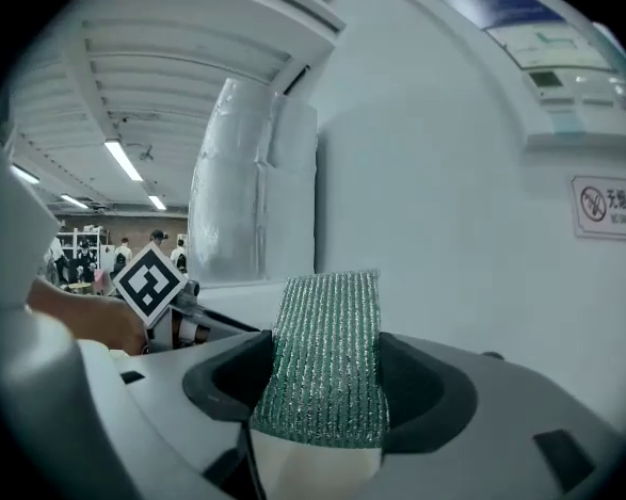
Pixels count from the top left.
> Give the range difference of point (341, 172) relative to point (185, 291). A rough figure will do. Say it as you would aloud.
Three hundred thirty-one millimetres
> Point (187, 199) or the green scrubber: which one is farther away from the camera? Answer 'skip' if you can't see it.
Point (187, 199)
